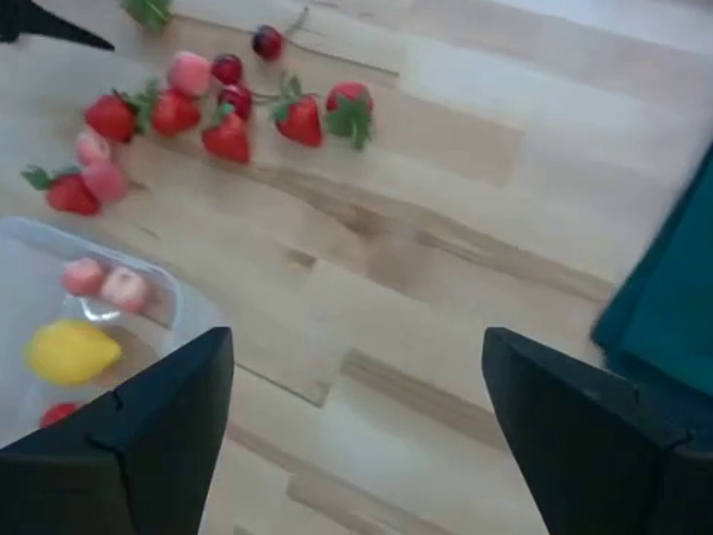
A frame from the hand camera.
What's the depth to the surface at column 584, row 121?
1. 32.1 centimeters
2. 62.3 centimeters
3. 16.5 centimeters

1

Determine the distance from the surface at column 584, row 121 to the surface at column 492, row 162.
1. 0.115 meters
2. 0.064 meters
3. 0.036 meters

2

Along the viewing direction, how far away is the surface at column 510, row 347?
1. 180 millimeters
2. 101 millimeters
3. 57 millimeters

2

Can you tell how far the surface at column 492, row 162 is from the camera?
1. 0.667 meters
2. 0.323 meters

2

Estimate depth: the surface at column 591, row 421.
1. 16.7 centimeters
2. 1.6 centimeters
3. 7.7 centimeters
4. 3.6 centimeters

3

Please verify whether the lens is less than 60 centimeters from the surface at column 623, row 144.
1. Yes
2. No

1

